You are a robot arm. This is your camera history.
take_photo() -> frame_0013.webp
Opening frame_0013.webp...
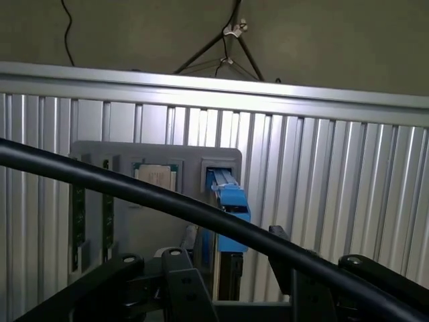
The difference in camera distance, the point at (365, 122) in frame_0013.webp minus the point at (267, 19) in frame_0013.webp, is -805mm.
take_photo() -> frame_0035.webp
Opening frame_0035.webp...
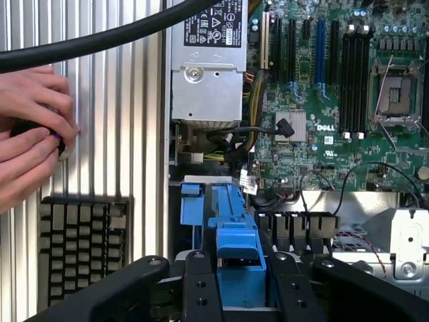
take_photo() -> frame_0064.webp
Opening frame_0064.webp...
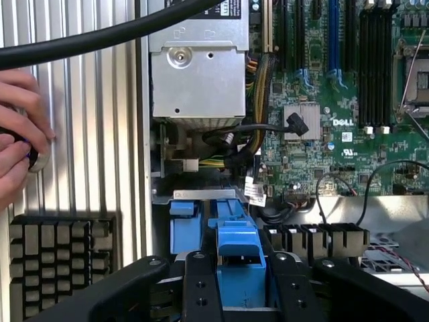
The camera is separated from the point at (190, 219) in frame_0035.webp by 250mm.
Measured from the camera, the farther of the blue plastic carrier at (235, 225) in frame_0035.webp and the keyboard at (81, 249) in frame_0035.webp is the keyboard.
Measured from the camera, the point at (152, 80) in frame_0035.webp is 398mm away.
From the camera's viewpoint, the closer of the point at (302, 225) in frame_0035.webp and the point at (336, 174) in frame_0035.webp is the point at (302, 225) in frame_0035.webp.
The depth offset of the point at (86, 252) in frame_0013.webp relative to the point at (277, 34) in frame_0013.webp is -816mm.
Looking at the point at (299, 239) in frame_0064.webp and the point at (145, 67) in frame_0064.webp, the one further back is the point at (299, 239) in frame_0064.webp.
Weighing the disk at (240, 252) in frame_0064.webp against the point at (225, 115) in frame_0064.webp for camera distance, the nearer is the disk at (240, 252) in frame_0064.webp.
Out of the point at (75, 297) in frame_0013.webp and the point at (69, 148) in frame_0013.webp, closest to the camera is the point at (75, 297) in frame_0013.webp.
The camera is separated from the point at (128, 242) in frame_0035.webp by 403mm.
